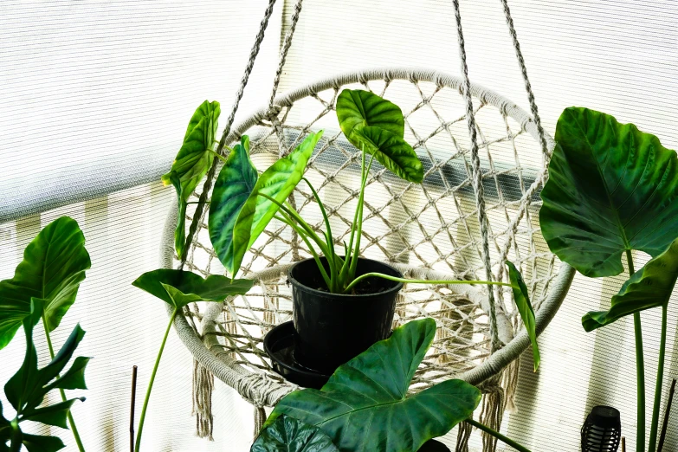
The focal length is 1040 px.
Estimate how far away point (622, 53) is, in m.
2.199
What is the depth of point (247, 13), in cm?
249.8
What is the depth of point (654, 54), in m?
2.168
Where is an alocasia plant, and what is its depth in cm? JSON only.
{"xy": [178, 300], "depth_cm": 172.2}
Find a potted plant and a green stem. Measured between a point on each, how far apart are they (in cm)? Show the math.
Potted plant: pixel (326, 276), depth: about 182.9 cm
Green stem: pixel (422, 281), depth: about 168.9 cm
Offset across the image: about 15.7 cm
Depth offset = 182.9 - 168.9 = 14.0 cm
Total distance = sqrt(offset across the image^2 + depth offset^2) = sqrt(15.7^2 + 14.0^2) = 21.0 cm
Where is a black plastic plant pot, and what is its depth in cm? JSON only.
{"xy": [339, 314], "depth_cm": 176.2}
